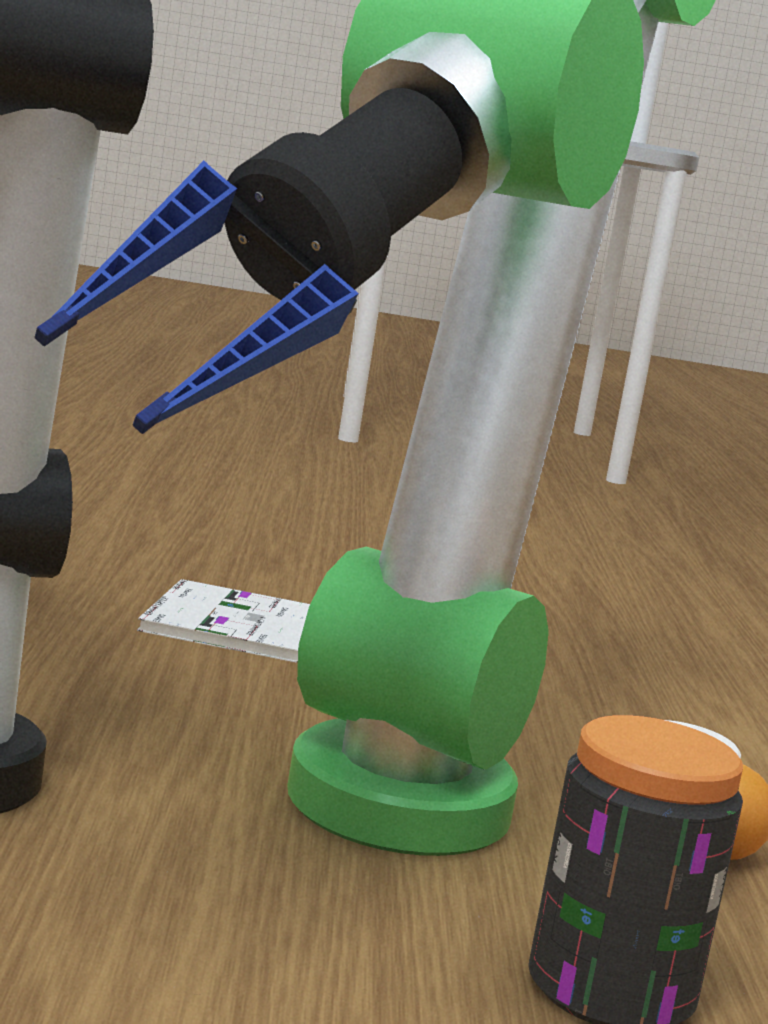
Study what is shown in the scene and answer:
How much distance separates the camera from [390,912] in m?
0.891

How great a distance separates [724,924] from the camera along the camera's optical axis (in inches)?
37.14

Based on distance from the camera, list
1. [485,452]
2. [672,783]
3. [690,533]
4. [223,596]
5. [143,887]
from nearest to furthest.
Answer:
1. [672,783]
2. [143,887]
3. [485,452]
4. [223,596]
5. [690,533]

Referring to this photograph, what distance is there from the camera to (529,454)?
38.37 inches

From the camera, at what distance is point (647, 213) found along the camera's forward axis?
3964 millimetres

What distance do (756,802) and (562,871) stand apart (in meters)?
0.246

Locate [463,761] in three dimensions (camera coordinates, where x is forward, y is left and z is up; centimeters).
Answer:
(98.5, -4.8, -15.2)

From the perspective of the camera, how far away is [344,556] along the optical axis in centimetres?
101.1

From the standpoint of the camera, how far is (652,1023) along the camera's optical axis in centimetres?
80.2

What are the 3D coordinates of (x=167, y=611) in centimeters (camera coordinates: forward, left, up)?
(132.2, 17.7, -8.1)

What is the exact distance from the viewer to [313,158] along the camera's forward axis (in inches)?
27.90

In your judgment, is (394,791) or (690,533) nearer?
(394,791)

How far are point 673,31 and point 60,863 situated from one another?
3.384 meters

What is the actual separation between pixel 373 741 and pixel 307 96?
313.0 cm

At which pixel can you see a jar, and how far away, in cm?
[636, 871], 78.2 cm

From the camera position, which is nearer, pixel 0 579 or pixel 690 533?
pixel 0 579

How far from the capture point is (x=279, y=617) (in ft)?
4.447

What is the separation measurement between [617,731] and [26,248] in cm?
39.2
